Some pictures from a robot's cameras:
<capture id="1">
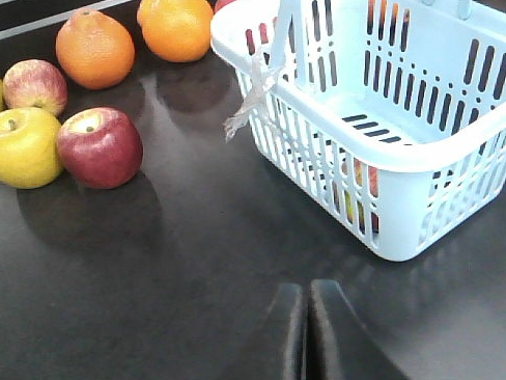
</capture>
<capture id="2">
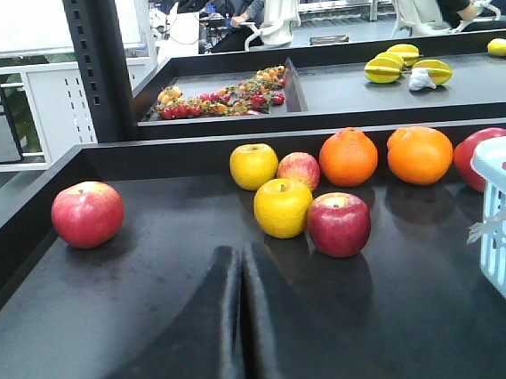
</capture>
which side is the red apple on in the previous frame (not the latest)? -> left
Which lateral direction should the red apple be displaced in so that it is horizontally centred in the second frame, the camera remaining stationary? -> left
